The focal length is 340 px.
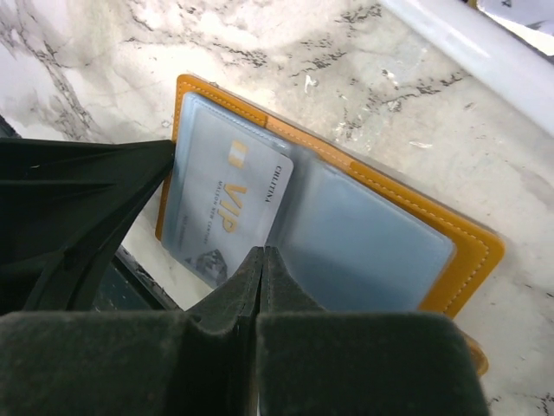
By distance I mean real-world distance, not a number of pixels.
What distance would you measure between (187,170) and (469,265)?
0.434ft

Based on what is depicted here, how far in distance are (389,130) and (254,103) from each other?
0.206 ft

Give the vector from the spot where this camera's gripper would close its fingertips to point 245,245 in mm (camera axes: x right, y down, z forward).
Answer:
(-10, -2, 15)

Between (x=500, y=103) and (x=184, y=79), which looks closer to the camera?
(x=500, y=103)

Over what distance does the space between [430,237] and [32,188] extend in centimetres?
15.9

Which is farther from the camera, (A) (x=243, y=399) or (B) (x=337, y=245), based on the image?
(B) (x=337, y=245)

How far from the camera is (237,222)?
163 millimetres

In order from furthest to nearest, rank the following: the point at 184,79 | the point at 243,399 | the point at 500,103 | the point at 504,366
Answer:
the point at 184,79
the point at 504,366
the point at 500,103
the point at 243,399

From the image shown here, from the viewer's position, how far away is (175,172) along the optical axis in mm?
180

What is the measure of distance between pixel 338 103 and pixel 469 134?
0.048 m

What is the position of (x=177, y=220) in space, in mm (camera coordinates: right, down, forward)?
(-57, 6, 189)

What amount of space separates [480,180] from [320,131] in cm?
6.1

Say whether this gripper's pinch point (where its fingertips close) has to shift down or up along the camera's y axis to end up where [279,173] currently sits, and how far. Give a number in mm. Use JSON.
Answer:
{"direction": "up", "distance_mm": 35}

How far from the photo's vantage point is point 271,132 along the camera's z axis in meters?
0.147

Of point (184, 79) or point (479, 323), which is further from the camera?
point (184, 79)

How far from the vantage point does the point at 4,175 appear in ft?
0.491

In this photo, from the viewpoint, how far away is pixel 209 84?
0.536ft

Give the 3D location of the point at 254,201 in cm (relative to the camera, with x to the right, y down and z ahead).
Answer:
(-1.1, -0.4, 15.4)

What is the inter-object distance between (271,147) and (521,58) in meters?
0.093

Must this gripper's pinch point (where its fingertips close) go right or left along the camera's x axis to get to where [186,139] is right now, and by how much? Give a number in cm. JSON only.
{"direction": "left", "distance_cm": 4.0}

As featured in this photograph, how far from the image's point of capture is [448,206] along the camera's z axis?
0.118 meters

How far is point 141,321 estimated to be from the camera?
0.033 meters

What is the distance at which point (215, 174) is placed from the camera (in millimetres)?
163

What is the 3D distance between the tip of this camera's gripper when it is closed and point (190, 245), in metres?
0.058

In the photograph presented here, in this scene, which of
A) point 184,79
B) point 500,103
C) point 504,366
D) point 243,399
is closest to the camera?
point 243,399

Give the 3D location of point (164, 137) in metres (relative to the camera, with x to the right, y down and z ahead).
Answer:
(-0.066, -0.042, 0.195)

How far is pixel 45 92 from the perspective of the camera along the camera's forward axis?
0.860 ft
